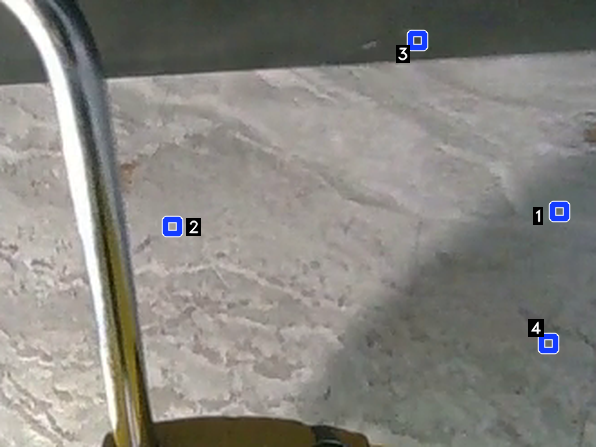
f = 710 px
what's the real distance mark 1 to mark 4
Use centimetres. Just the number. 1.7
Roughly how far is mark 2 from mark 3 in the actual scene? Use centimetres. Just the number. 4.4
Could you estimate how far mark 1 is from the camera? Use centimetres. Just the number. 9.6
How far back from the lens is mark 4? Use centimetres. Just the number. 9.5
